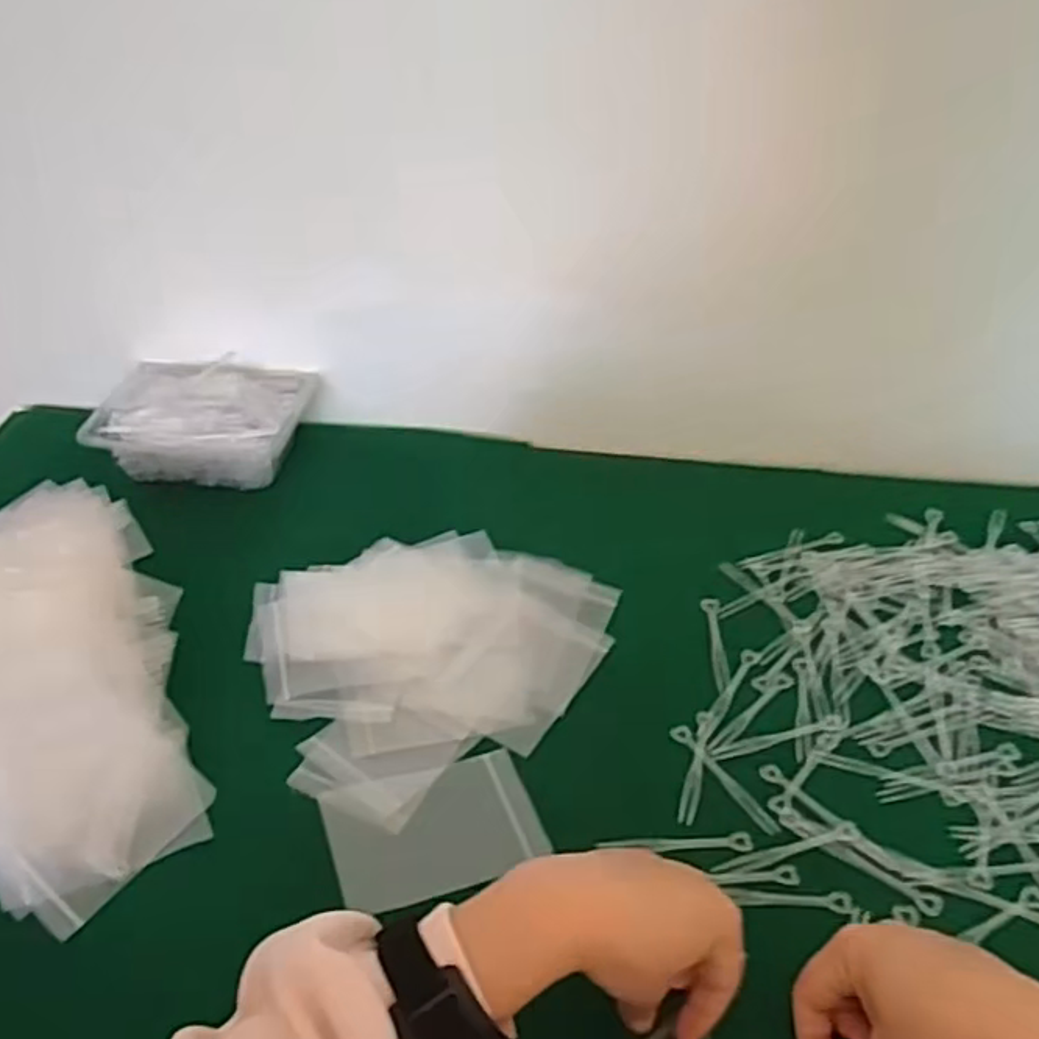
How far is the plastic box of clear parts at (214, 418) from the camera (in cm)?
78.1
